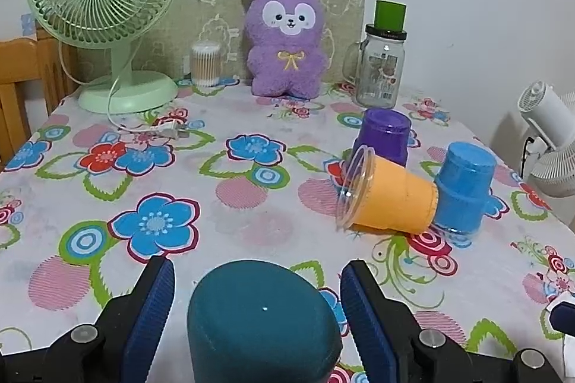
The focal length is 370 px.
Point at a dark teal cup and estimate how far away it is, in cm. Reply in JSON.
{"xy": [265, 342], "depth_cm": 11.6}
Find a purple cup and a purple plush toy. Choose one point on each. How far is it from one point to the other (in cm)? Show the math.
Purple cup: at (384, 128), depth ≈ 35.7 cm
Purple plush toy: at (285, 16), depth ≈ 58.0 cm
Offset in the image plane ≈ 23.2 cm
Depth offset = 58.0 - 35.7 = 22.3 cm
Straight-line distance = √(offset in the image plane² + depth offset²) = √(23.2² + 22.3²) = 32.2 cm
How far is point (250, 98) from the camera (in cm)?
61.7
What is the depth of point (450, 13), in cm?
66.1
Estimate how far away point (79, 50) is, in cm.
64.4
